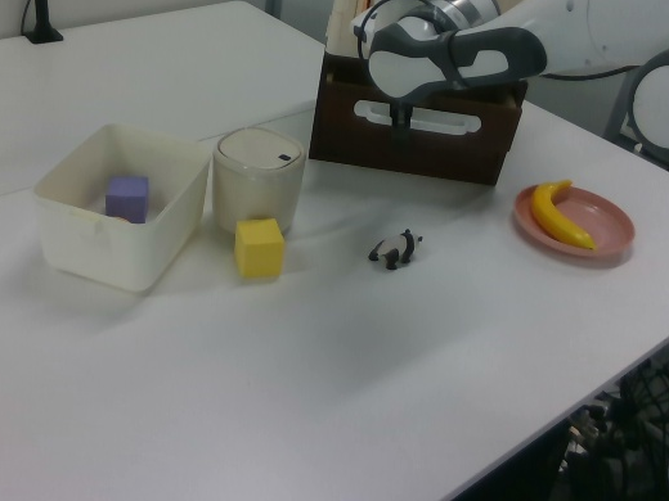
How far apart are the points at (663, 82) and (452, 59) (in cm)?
27.1
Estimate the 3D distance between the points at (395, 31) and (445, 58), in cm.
9.3
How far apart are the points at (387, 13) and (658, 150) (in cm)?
45.8
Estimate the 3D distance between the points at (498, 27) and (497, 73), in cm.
5.0
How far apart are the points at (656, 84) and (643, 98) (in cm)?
1.7
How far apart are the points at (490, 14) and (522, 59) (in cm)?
17.8
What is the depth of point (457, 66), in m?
0.869
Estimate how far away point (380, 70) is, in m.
0.958
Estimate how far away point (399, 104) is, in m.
1.163
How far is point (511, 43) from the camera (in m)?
0.802
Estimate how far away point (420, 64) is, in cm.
91.1
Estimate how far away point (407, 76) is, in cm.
93.3
